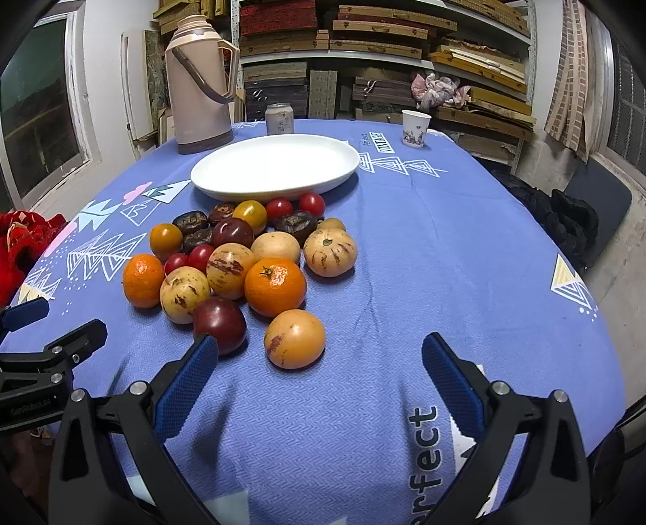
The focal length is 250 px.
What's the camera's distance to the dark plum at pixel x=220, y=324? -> 14.4 cm
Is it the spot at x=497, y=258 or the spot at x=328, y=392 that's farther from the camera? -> The spot at x=497, y=258
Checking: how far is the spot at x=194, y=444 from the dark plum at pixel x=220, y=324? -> 8.2 cm
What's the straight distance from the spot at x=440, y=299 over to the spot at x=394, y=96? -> 145.3 cm
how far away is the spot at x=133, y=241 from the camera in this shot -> 25.8 cm
